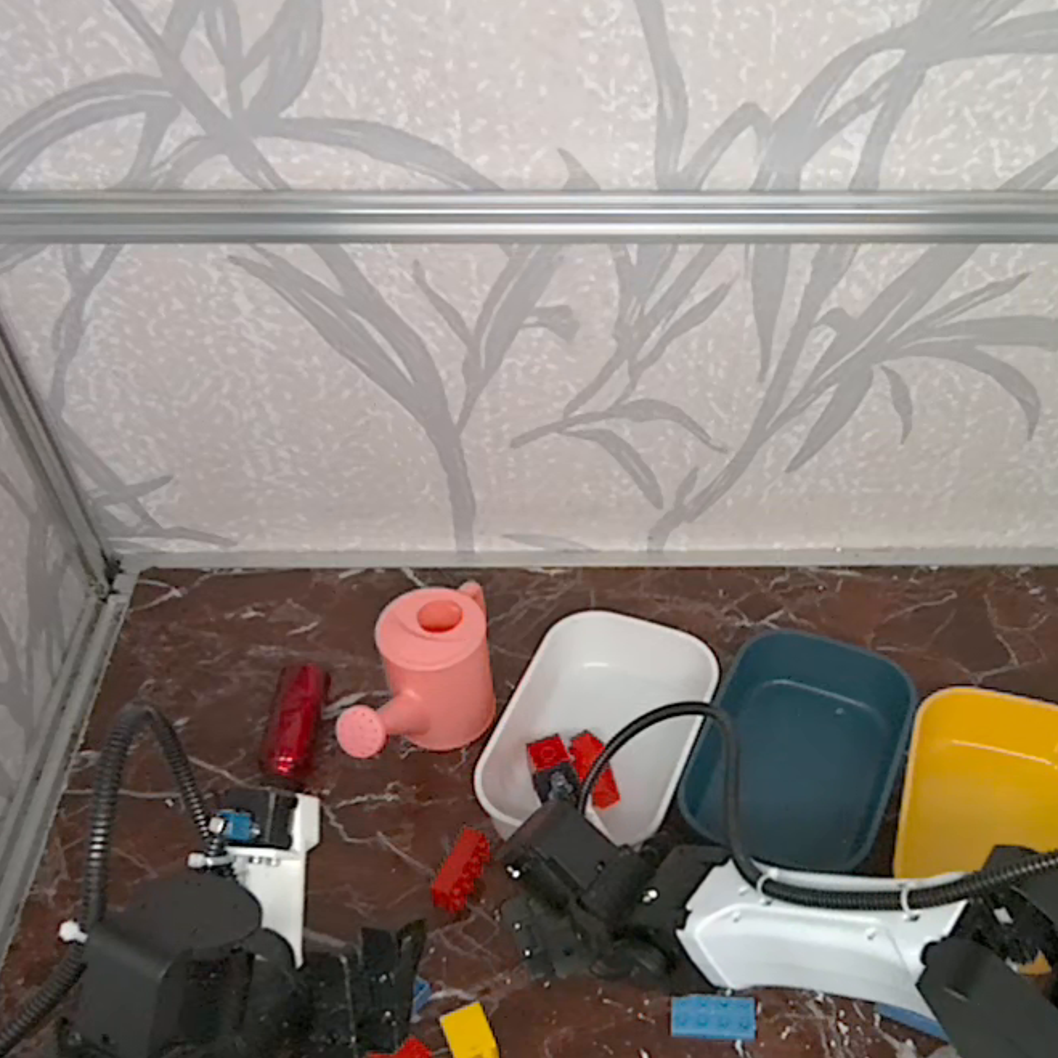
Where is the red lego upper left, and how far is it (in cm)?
(453, 888), 96.5 cm
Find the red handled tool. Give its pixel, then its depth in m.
(296, 716), 1.063 m
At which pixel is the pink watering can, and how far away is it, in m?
(432, 642), 1.016 m
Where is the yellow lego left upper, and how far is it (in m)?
(472, 1042), 0.876 m
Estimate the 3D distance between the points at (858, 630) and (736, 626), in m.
0.122
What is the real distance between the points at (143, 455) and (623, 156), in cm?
55.6
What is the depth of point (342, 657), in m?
1.155
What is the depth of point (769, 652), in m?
1.075
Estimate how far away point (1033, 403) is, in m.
1.136
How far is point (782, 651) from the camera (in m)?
1.074
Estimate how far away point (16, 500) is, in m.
1.126
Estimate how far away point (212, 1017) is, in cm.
50.7
